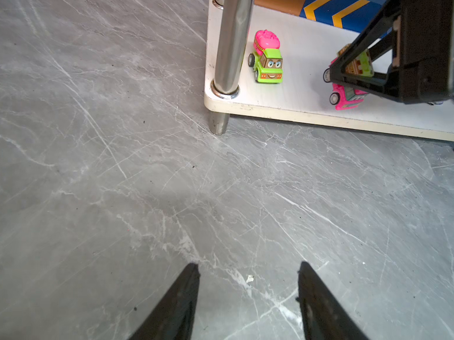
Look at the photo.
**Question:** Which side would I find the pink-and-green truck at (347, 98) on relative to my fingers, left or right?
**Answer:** Right.

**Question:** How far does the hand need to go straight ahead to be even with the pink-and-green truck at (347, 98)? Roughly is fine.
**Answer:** 14cm.

